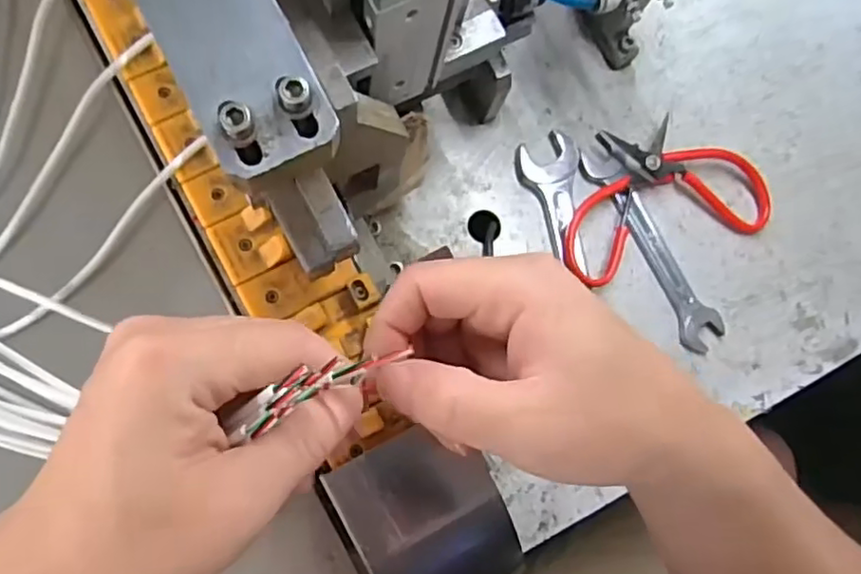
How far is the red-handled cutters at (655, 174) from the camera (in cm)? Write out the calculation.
Edges: (561, 254), (767, 183)
Physical size across the line of sight ≈ 14.7 cm
Size in the image = √((767 − 561)² + (254 − 183)²) = 218 px
Focal length ≈ 640 px
Distance from the camera = focal length × physical size ÷ size in the image = 640 × 14.7 ÷ 218 = 43.2 cm
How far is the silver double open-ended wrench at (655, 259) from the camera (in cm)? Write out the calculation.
Edges: (585, 151), (704, 354)
Physical size across the line of sight ≈ 15.8 cm
Size in the image = √((704 − 585)² + (354 − 151)²) = 235 px
Distance from the camera = focal length × physical size ÷ size in the image = 640 × 15.8 ÷ 235 = 43.0 cm
